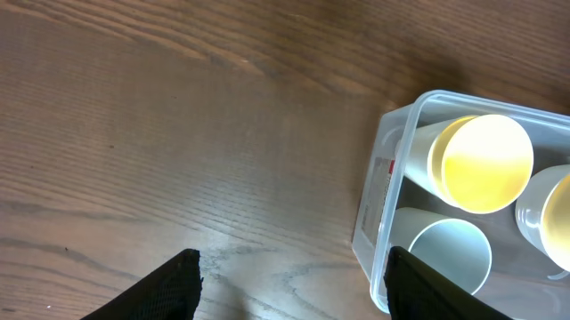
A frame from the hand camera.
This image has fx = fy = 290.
(1) What's the distance from my viewpoint to point (357,192)? (Unit: mm) Format: JSON
Solution: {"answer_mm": 328}
(2) What's the distance from my viewpoint to point (177,223)? (Unit: mm) Format: JSON
Solution: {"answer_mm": 316}
(3) What's the distance from my viewpoint to point (528,301)? (Unit: mm) Format: JSON
Solution: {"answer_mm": 356}
(4) What's the distance from my viewpoint to point (348,95)? (Unit: mm) Format: JSON
Solution: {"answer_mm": 317}
(5) What's the distance from my viewpoint to point (158,101)? (Unit: mm) Format: JSON
Solution: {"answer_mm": 303}
(6) What's the distance from my viewpoint to point (8,149)? (Unit: mm) Format: JSON
Solution: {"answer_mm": 296}
